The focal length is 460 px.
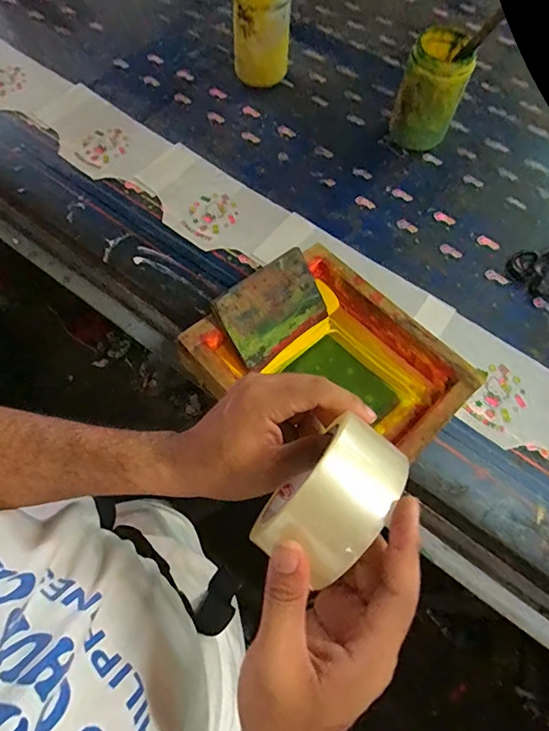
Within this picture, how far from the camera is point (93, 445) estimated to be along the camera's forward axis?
33.0cm

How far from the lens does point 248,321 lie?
549mm

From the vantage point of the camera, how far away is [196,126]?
0.794m

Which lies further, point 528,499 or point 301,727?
point 528,499

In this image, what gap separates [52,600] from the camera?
0.923 ft

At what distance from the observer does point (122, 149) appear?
75.9 centimetres

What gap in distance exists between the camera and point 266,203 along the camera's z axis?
2.369 ft

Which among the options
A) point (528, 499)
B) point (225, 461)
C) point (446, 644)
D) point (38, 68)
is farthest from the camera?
point (446, 644)

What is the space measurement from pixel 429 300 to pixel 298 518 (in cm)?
48.9

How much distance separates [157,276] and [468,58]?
550mm

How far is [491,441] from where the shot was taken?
582 millimetres

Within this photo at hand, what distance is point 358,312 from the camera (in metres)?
0.614

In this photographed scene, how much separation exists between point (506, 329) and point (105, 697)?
625 mm

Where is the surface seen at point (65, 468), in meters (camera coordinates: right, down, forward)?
(-0.151, 0.075, 0.326)

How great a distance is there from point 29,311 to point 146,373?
52.5 centimetres

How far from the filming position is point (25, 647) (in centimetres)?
24.3

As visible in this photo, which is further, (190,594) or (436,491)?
(436,491)

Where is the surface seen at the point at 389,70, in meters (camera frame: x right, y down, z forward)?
(0.230, -0.590, 0.916)

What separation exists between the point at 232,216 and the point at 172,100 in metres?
0.291

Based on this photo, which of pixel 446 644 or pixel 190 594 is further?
pixel 446 644

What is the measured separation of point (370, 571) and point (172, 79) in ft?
2.955

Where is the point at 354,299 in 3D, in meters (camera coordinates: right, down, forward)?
(0.107, -0.088, 0.611)

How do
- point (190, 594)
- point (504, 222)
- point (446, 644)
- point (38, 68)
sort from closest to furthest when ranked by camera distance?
point (190, 594), point (504, 222), point (38, 68), point (446, 644)
